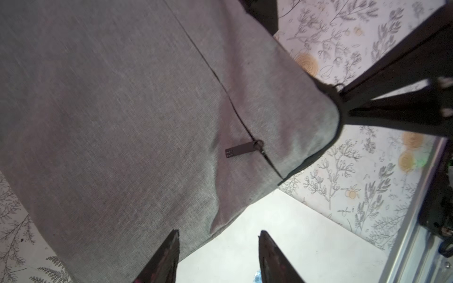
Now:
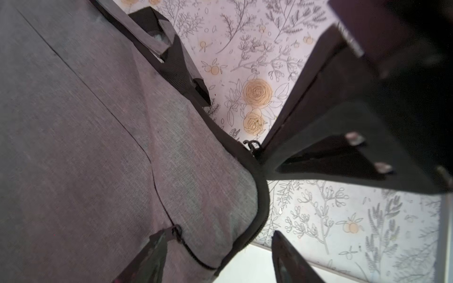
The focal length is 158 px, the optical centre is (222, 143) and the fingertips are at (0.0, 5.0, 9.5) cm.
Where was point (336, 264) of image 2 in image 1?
[333, 217]
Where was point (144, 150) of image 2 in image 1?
[220, 82]
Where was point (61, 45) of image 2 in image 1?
out of view
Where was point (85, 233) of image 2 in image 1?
[159, 141]
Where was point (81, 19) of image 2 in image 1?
out of view
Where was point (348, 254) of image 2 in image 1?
[344, 212]
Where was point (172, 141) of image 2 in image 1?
[261, 74]
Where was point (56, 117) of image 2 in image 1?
[134, 29]
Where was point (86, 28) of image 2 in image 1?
out of view
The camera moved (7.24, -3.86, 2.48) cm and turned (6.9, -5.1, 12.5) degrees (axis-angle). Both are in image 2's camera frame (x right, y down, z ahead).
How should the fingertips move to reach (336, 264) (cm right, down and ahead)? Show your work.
Match in image 1: (333, 217)
Lens distortion: small
Without the rotation = (333, 217) rotated by (-6.9, 5.1, -12.5) degrees = (381, 217)
Disparity in y = 217 - 264 = -47 px
Pixels from centre = 217 - 143 = 74 px
Depth = (focal length · move down - pixels from centre · move ahead) / disparity = (158 · (-3.86) - 74 · 2.48) / (-47) = (-609.88 - 183.52) / (-47) = -793.4 / (-47) = 16.9 cm
Right of the camera ≈ 12.2 cm
Down from the camera ≈ 12.0 cm
Offset = (right, down, depth) - fingertips = (12.2, 12.0, 16.9) - (0.0, 5.0, 9.5) = (12.2, 7.0, 7.4) cm
Is that point where the fingertips would close? no
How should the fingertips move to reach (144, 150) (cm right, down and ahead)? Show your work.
Match in image 1: (220, 82)
Lens distortion: small
Without the rotation = (220, 82) rotated by (-6.9, 5.1, -12.5) degrees = (223, 103)
Disparity in x = 223 - 144 = 79 px
Pixels from centre = 223 - 222 = 1 px
Depth = (focal length · move right - pixels from centre · move ahead) / disparity = (158 · 7.24 - 1 · 2.48) / 79 = (1143.92 - 2.48) / 79 = 1141.44 / 79 = 14.4 cm
Right of the camera = (x - centre x) · depth / focal length = (144 - 222) · 14.4 / 158 = -7.1 cm
Down from the camera = (y - centre y) · depth / focal length = (150 - 143) · 14.4 / 158 = 0.6 cm
Offset = (right, down, depth) - fingertips = (-7.1, 0.6, 14.4) - (0.0, 5.0, 9.5) = (-7.1, -4.4, 4.9) cm
Is that point where the fingertips would close? no
